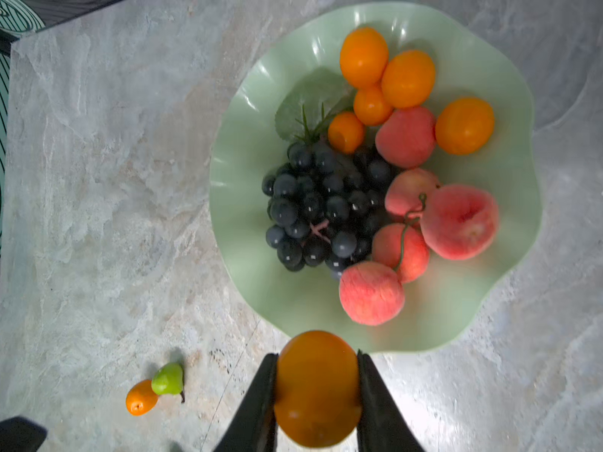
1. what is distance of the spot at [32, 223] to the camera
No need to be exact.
44 centimetres.
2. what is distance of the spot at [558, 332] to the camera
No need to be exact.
17 centimetres.
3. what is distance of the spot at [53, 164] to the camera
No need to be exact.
42 centimetres.
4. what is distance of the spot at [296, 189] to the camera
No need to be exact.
18 centimetres.
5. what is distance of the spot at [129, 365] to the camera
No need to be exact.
34 centimetres.
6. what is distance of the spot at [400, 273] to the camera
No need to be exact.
16 centimetres.
